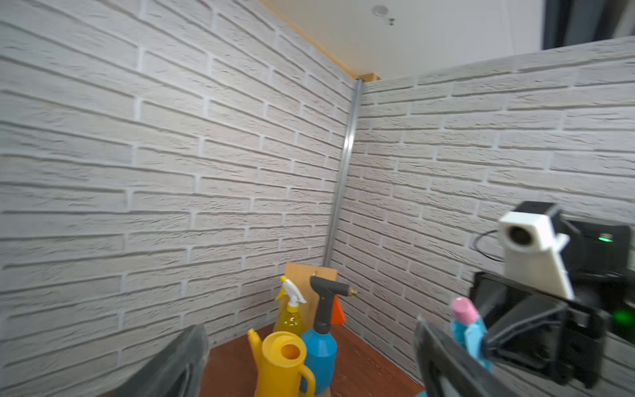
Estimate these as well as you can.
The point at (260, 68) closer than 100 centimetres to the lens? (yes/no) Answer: yes
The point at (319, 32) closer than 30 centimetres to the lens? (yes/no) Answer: no
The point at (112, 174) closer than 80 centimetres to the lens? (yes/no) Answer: yes
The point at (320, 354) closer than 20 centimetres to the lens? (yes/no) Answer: no
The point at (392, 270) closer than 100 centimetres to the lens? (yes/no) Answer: yes
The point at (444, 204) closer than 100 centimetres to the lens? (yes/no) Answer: yes
